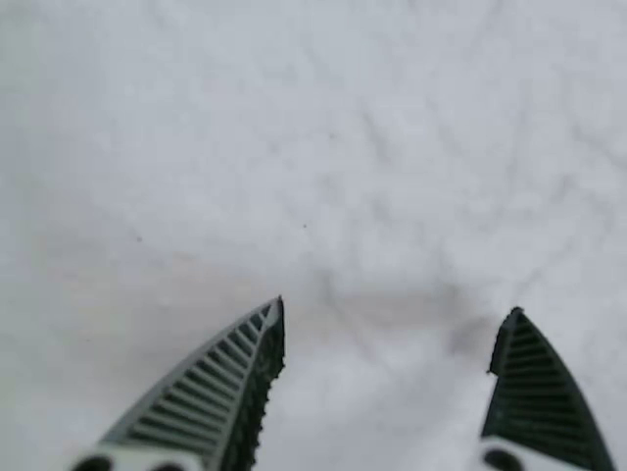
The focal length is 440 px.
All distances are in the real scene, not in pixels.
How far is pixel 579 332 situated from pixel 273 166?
99mm

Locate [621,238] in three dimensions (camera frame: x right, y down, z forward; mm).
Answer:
(85, 2, 119)

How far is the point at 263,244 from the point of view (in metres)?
0.12

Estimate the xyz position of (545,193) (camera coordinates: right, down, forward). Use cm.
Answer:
(6.3, -0.9, 11.6)

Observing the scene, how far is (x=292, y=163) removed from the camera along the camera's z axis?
4.56 inches

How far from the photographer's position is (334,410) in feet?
0.46

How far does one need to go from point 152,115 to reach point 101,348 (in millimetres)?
72

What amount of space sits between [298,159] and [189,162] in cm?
2.8

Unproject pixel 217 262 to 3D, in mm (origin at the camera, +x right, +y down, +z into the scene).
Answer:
(-24, 9, 125)

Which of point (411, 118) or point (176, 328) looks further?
point (176, 328)

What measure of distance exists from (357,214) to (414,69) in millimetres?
39

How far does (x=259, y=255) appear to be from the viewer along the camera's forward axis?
0.407 feet

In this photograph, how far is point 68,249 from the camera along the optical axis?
4.91 inches

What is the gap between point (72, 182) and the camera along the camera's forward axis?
11.8 centimetres

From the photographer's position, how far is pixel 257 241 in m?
0.12

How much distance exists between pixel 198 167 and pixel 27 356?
0.267ft

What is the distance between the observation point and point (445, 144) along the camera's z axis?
113 millimetres

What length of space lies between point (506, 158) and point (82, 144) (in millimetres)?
108

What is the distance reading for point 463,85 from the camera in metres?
0.11
